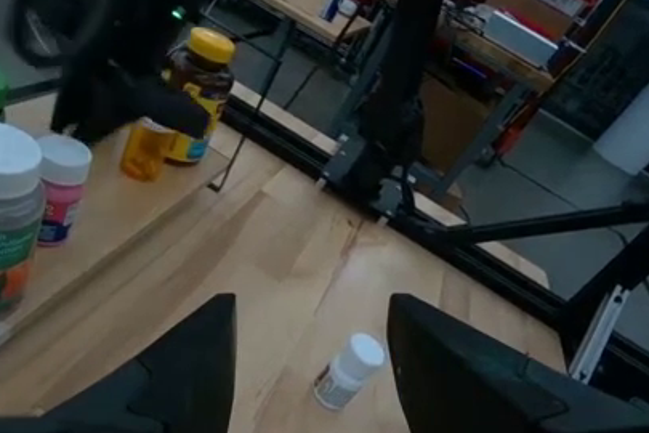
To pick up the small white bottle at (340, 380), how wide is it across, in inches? Approx. 1.3 inches.
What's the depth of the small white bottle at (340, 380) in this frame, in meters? Approx. 0.445 meters.
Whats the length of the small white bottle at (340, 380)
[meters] Approx. 0.074 meters.
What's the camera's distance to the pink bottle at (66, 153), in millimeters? Approx. 368 millimeters.
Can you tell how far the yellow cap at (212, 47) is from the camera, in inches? Approx. 20.2 inches.
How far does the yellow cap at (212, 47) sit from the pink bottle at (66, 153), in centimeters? Approx. 21.1 centimeters.
